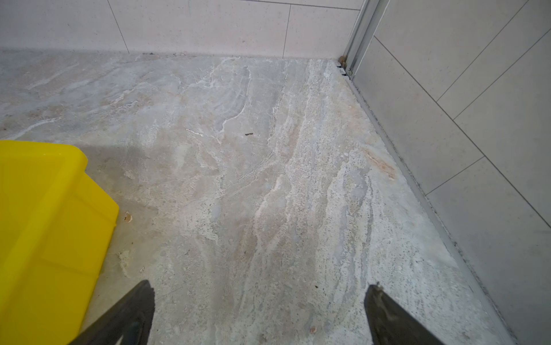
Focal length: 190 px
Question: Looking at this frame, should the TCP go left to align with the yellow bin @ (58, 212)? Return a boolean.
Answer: True

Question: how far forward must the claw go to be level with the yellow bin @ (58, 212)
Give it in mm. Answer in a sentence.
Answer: The axial distance from the jaws to the yellow bin @ (58, 212) is 39 mm.

